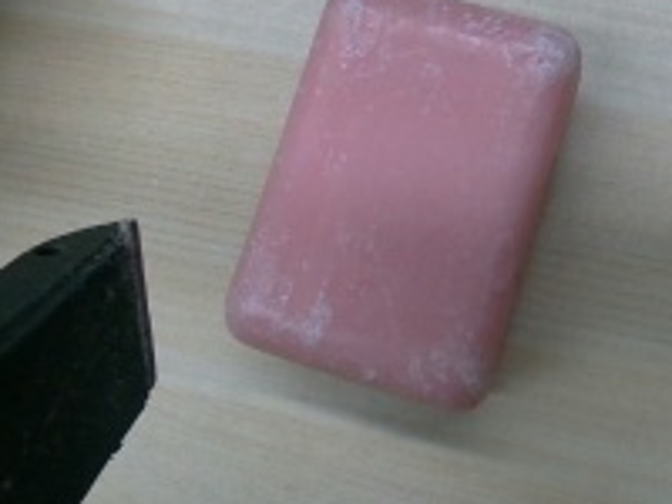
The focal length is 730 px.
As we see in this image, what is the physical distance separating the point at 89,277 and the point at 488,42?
8.5 centimetres

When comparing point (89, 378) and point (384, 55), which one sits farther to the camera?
point (384, 55)

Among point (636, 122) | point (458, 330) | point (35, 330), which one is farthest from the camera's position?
point (636, 122)

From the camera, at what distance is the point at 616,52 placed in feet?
0.509

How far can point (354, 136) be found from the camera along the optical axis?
0.452ft

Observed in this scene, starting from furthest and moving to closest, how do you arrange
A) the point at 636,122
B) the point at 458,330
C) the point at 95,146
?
1. the point at 95,146
2. the point at 636,122
3. the point at 458,330

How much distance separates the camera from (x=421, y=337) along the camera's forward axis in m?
0.131

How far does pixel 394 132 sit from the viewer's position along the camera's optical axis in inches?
5.34

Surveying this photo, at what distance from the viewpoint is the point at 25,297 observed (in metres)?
0.077

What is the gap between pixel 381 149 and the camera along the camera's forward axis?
13.6cm

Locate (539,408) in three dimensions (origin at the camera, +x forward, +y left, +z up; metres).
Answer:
(0.154, -0.044, -0.033)

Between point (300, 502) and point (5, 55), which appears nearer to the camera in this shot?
point (300, 502)

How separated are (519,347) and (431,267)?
0.037 meters

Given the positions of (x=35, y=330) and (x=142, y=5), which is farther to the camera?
(x=142, y=5)

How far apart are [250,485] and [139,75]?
10.1 cm

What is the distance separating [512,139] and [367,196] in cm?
2.9

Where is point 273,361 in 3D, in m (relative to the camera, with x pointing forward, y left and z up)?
(0.170, 0.013, -0.024)

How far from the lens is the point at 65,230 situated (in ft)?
0.614

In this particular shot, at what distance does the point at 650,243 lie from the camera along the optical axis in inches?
5.91

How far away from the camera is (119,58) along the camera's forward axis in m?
0.188

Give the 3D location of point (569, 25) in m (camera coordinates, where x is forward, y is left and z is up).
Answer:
(0.158, -0.053, 0.052)

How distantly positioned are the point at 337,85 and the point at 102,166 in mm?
74
